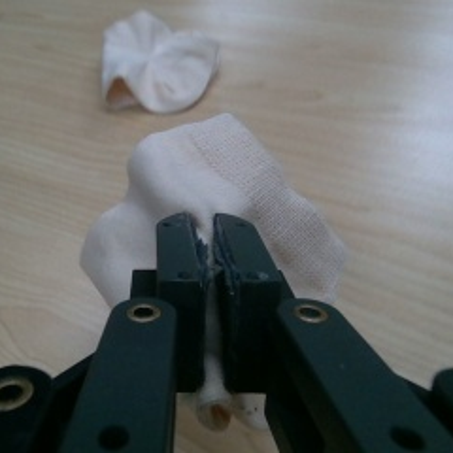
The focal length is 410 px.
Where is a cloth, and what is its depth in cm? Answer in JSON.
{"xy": [159, 61], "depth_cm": 30.2}
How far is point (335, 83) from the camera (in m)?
0.286
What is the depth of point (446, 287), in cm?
18.0
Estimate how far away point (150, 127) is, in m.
0.278
